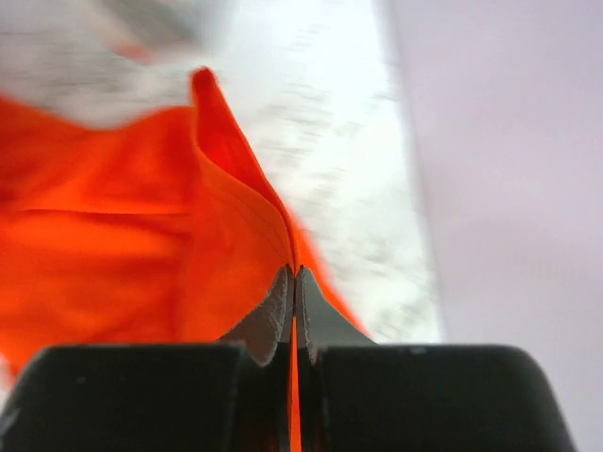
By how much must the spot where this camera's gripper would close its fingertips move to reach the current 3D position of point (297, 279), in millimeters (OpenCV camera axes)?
(1, -2, -20)

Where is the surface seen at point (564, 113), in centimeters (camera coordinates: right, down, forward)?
(23.1, -9.9, 31.8)

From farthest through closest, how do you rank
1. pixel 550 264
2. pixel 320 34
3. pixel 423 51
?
pixel 423 51
pixel 550 264
pixel 320 34

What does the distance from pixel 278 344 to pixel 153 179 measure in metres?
0.20

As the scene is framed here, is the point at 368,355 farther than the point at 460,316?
No

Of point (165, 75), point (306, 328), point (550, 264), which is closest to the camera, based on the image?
point (306, 328)

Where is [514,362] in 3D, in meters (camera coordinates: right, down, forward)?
(0.019, 0.012, 0.032)

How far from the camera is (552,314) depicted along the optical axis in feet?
1.28

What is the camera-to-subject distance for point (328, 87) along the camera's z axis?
35.3 centimetres

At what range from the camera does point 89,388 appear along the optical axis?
31 mm

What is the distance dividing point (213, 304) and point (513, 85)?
1.088 feet

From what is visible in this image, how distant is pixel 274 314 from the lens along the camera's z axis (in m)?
0.10

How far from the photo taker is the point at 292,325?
8.9 cm

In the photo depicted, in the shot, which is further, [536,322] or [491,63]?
[536,322]

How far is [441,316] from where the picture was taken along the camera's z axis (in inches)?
19.62

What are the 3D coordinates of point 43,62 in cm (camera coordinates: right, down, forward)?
(-15.6, -10.0, 22.2)

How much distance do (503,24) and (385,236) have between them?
23.1cm

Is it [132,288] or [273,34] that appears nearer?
[132,288]

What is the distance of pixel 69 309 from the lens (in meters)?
0.22

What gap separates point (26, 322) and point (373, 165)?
1.071ft

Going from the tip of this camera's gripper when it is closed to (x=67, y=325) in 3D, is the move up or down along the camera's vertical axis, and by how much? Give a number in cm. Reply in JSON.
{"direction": "down", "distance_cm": 3.9}

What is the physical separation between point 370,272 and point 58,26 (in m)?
0.34

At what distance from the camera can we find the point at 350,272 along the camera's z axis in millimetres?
390

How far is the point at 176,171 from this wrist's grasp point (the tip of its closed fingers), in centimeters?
14.3

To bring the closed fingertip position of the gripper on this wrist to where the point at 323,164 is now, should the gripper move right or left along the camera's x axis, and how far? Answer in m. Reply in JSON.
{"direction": "right", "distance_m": 0.025}

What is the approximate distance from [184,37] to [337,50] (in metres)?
0.15

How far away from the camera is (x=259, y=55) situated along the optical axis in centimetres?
30.7
